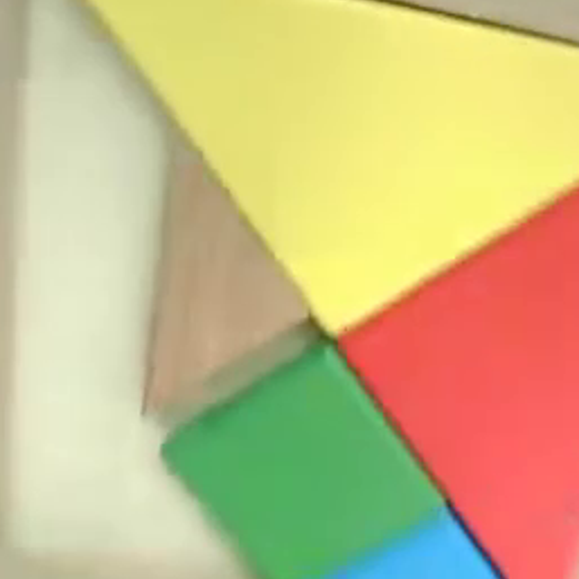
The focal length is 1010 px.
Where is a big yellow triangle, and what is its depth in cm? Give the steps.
Pixel: (359, 127)
Endpoints: (316, 316), (387, 2)
Size in the image = √((387 - 316)² + (316 - 2)²) = 322 px
Actual size ≈ 4.6 cm
Depth = focal length × actual size / size in the image = 1010 × 4.6 / 322 = 14.4 cm
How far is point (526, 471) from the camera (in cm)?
16.9
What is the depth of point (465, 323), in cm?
15.8
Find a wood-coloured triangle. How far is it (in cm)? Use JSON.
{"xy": [212, 305], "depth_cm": 16.0}
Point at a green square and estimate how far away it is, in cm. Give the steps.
Pixel: (303, 465)
Endpoints: (244, 393), (355, 554)
Size in the image = √((355 - 244)² + (554 - 393)²) = 196 px
Actual size ≈ 3.4 cm
Depth = focal length × actual size / size in the image = 1010 × 3.4 / 196 = 17.5 cm
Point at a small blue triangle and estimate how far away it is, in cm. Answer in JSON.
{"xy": [429, 573], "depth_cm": 17.7}
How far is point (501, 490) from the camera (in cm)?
17.0
